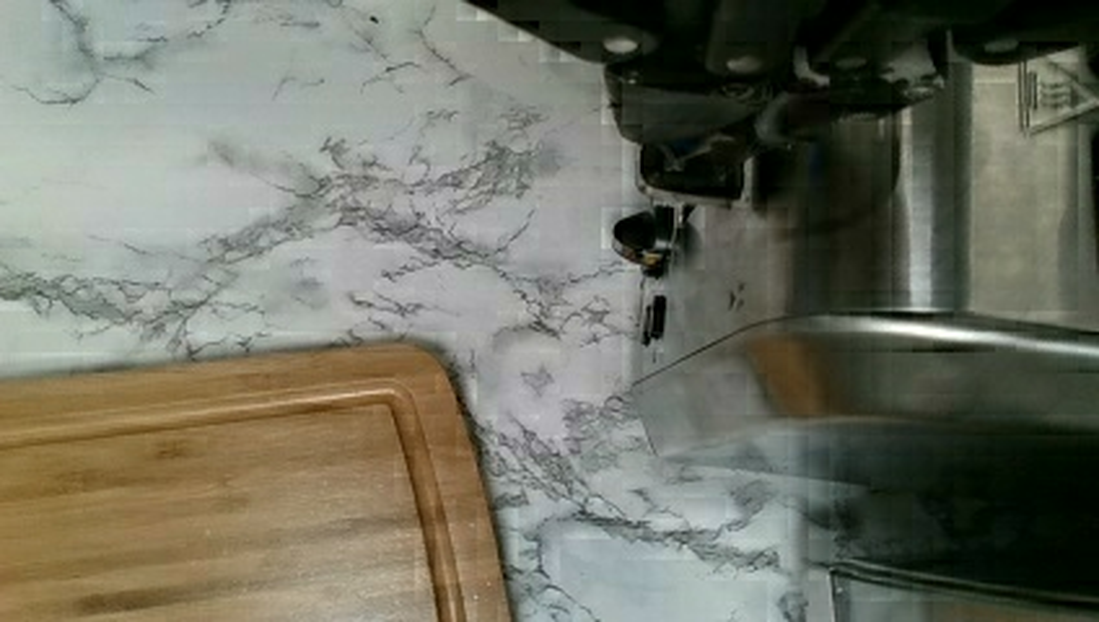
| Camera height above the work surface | 33.7 centimetres |
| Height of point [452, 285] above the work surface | 0.0 centimetres |
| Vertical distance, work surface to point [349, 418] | 1.8 centimetres |
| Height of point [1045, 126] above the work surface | 18.9 centimetres |
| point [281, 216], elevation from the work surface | 0.0 centimetres |
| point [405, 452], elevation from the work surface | 1.7 centimetres |
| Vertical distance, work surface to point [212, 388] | 1.9 centimetres |
